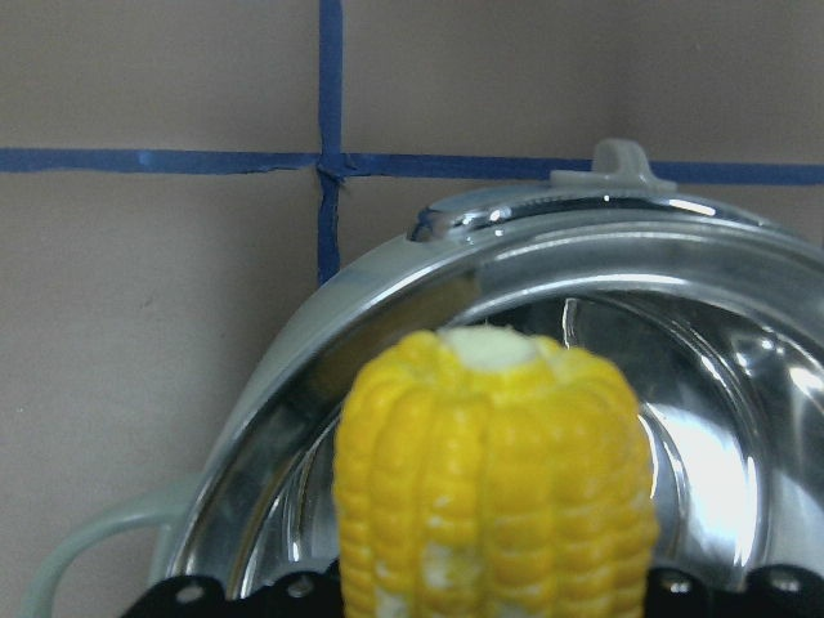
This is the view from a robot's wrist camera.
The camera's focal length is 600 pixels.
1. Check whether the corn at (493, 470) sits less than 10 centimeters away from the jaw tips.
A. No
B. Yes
B.
